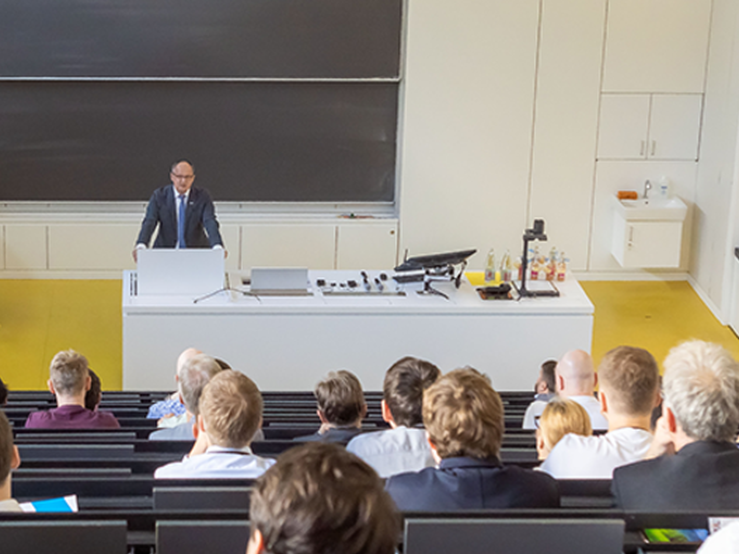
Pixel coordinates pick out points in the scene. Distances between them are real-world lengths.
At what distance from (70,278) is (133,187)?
879 mm

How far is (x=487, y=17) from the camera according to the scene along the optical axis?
11.8 metres

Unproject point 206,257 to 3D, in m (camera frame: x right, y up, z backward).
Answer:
(-1.03, 0.12, -9.79)

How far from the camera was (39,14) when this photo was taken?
1145 cm

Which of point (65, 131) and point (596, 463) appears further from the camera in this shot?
point (65, 131)

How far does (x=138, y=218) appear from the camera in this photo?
469 inches

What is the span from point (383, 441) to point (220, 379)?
2.27ft

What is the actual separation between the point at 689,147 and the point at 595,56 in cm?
103

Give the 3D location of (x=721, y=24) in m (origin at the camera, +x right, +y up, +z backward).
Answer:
(2.58, 1.87, -11.81)

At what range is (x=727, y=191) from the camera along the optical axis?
11.7m

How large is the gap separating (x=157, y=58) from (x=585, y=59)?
10.7 ft

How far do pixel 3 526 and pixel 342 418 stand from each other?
2.38 meters

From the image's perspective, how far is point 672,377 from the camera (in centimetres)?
525

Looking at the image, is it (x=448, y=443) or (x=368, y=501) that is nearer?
(x=368, y=501)

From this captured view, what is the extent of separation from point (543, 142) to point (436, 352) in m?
2.80

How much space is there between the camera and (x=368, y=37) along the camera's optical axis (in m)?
11.8

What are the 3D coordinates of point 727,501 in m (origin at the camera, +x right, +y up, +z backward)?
(1.09, -0.69, -4.95)

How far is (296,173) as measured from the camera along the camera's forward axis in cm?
1202

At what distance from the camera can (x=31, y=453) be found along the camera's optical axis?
6.31 metres

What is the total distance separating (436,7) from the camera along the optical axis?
461 inches

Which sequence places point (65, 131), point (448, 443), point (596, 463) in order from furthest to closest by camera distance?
point (65, 131) > point (596, 463) > point (448, 443)

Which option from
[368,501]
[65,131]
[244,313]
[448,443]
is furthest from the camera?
[65,131]

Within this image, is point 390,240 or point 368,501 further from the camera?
point 390,240
